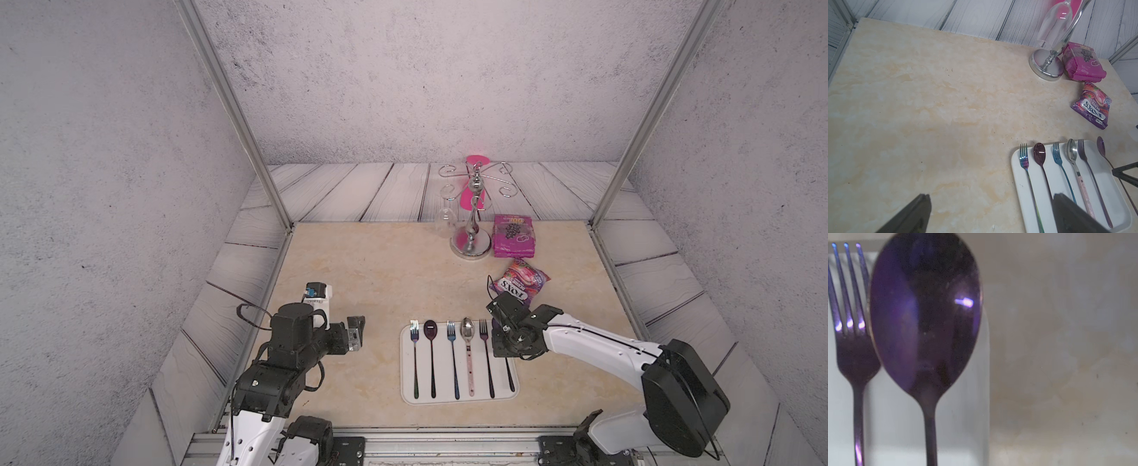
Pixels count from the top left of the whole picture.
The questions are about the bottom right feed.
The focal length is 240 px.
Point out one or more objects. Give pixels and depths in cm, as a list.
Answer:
- purple fork (857, 359): 10.4 cm
- purple spoon (925, 304): 7.9 cm

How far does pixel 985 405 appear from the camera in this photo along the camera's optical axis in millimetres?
123

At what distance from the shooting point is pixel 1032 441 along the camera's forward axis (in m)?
0.132

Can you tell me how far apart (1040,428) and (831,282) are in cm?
12.3

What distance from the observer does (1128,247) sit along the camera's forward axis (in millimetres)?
125

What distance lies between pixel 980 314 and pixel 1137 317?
0.087m

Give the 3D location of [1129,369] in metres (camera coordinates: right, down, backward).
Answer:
(0.071, 0.009, -0.134)

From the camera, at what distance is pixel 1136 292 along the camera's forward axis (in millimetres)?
129

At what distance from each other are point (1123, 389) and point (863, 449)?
13.7cm

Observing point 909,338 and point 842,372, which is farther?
point 842,372

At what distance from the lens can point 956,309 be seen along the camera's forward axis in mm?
82

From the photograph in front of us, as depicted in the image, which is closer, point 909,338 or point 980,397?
point 909,338

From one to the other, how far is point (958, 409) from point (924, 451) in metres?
0.028

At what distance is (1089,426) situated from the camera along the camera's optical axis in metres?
0.136

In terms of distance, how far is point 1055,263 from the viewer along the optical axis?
12.0 cm

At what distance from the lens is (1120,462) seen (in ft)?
0.465

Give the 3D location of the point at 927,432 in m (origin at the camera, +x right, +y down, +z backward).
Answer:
(-0.021, 0.029, -0.085)

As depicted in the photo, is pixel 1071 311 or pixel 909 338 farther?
pixel 1071 311
